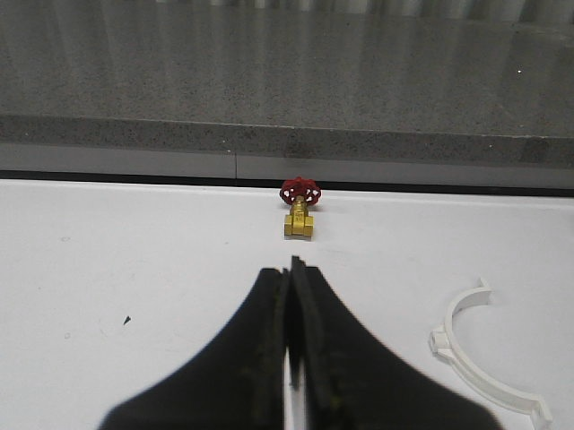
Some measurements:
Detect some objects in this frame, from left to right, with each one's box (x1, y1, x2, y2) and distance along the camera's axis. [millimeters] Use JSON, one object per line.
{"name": "brass valve with red handle", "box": [280, 176, 321, 237], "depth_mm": 555}
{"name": "white curved plastic part", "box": [430, 280, 552, 430], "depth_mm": 401}

